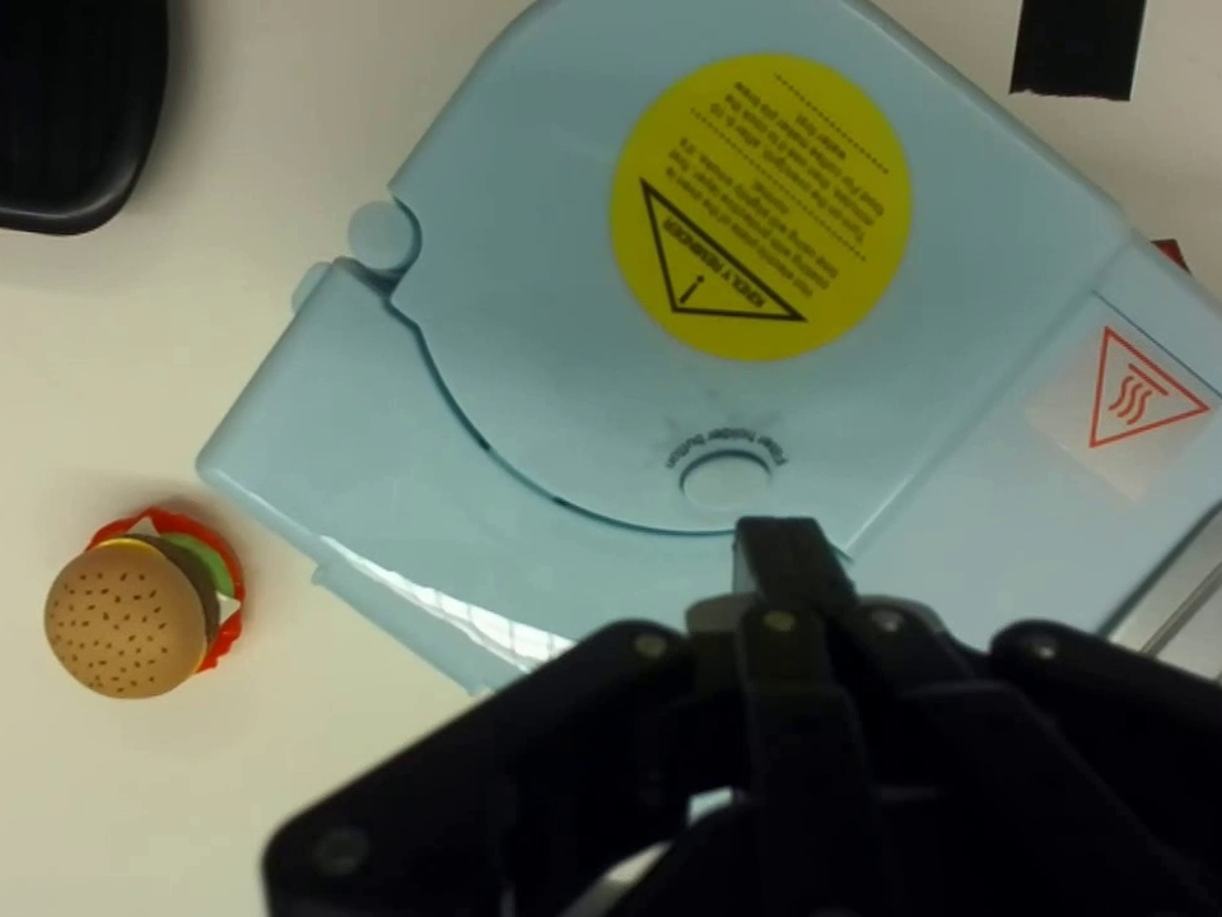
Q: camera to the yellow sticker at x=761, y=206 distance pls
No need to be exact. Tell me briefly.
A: The depth is 21 cm.
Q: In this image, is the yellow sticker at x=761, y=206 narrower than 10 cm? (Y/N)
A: Y
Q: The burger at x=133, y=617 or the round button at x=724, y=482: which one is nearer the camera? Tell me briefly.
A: Pretty sure it's the round button.
